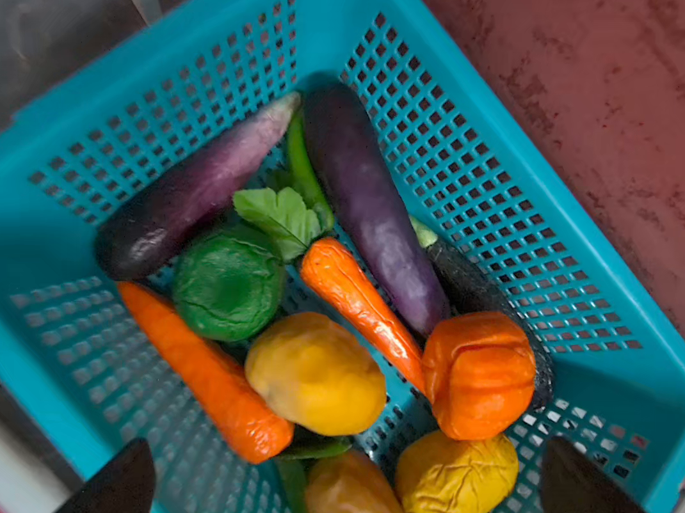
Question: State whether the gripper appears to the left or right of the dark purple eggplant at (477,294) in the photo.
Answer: left

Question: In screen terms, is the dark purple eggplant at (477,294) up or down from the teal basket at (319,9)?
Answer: down

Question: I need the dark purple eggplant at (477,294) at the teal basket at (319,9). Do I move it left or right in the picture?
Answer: left

